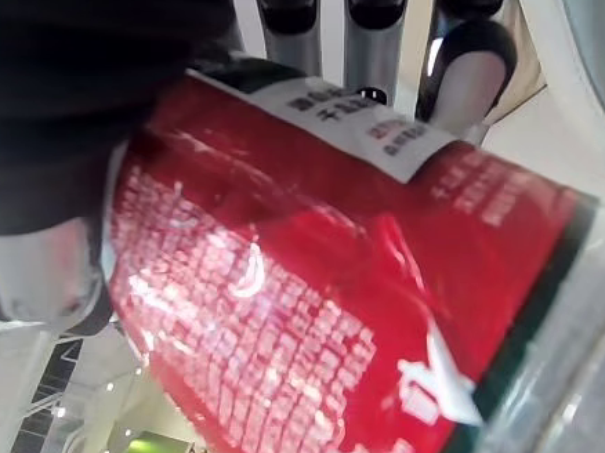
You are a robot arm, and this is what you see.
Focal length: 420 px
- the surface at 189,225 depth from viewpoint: 6.7 cm
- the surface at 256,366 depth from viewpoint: 6.5 cm
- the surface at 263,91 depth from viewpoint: 7.6 cm
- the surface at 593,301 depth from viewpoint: 5.6 cm
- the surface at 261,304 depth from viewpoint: 6.4 cm
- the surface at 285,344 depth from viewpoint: 6.2 cm
